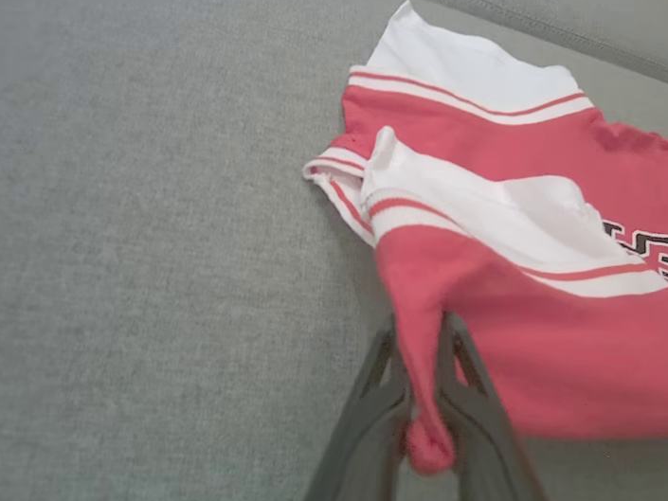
Operator: i need the depth for the spot at <162, 256>
Robot: Maybe 7.2 inches.
Operator: Estimate the distance between the camera and the spot at <237, 416>.
Robot: The depth is 6.2 inches.
Operator: which one closer to camera, the spot at <257, 467> or the spot at <640, 100>?
Robot: I'd say the spot at <257, 467>.
Operator: depth from camera for the spot at <51, 425>
Robot: The camera is 5.9 inches from the spot at <51, 425>.
Operator: Range to the spot at <130, 20>?
Robot: That's 10.5 inches.
Operator: The spot at <11, 454>: more than 3 inches from the lens or not? (Y/N)
Robot: Y
Operator: How far apart are the spot at <162, 256> and the spot at <257, 467> in real space, point to point?
Robot: Roughly 3.3 inches in a straight line.
